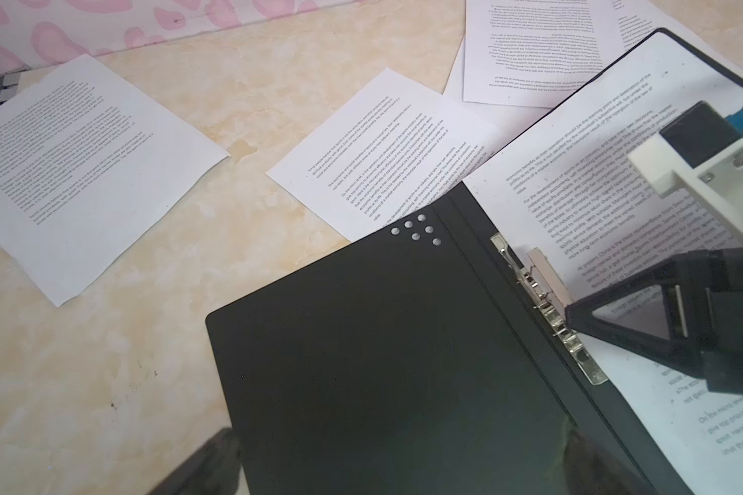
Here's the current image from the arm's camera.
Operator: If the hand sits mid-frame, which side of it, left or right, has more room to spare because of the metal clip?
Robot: left
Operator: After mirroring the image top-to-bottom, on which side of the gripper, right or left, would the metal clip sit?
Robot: right
